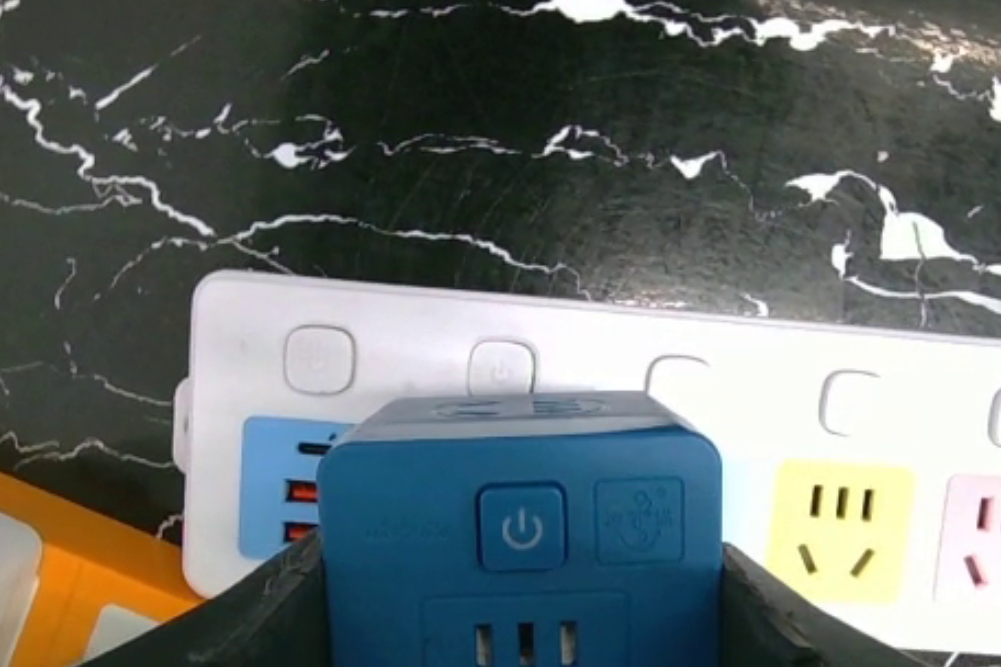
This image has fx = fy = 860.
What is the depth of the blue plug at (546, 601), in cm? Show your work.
Actual size ≈ 5.7 cm
Endpoints: (331, 608), (717, 596)
Apparent size = √((717 − 331)² + (608 − 596)²) = 386 px
Distance from the camera = focal length × actual size ÷ apparent size = 860 × 5.7 ÷ 386 = 12.7 cm
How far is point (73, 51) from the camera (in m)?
0.216
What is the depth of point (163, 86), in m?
0.218
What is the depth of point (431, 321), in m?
0.196
